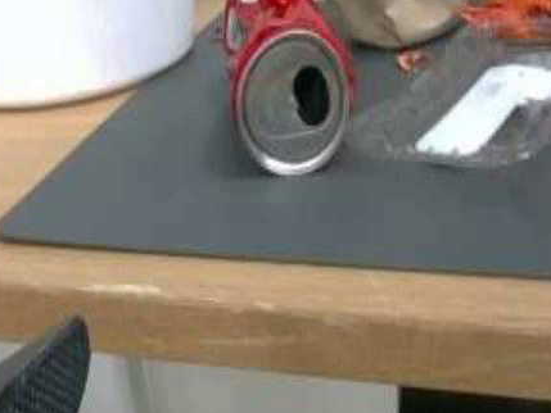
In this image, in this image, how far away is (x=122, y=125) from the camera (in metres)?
0.385

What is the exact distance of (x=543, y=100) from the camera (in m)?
0.338

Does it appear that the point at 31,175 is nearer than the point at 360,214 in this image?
No

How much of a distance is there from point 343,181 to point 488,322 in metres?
0.105

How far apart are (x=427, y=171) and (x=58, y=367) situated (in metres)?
0.222

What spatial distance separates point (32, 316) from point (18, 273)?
0.051ft

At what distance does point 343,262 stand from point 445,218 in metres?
0.050

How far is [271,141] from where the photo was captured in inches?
12.01

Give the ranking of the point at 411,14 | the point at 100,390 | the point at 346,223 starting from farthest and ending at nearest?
1. the point at 100,390
2. the point at 411,14
3. the point at 346,223

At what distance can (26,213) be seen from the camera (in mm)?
299

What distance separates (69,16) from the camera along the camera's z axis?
397mm

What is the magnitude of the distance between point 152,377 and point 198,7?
67.0 cm

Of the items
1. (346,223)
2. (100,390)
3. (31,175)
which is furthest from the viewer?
(100,390)

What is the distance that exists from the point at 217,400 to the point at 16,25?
843mm

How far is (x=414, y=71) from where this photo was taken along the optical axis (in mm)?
419

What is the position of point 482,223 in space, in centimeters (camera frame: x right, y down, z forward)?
(8.6, 0.6, 25.8)

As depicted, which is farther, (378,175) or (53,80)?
(53,80)

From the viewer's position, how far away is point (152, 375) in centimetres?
116.7

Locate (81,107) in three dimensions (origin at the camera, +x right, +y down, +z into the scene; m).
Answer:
(-0.128, -0.049, 0.422)

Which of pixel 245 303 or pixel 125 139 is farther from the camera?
pixel 125 139

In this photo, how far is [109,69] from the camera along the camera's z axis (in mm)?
423

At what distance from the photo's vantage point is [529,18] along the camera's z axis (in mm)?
436

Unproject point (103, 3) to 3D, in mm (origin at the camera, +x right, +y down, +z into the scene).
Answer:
(-108, -96, 404)
